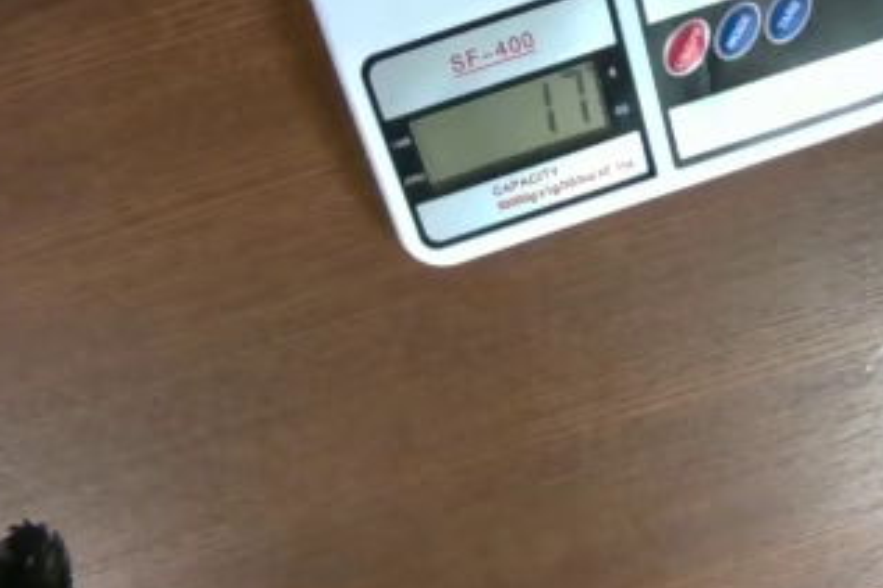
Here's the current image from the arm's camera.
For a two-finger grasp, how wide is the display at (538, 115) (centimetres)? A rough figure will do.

2 cm.

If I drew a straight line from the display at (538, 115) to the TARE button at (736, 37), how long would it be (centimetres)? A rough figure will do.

6 cm.

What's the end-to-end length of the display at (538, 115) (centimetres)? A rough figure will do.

5 cm.

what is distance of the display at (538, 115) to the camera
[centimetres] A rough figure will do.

24 cm.

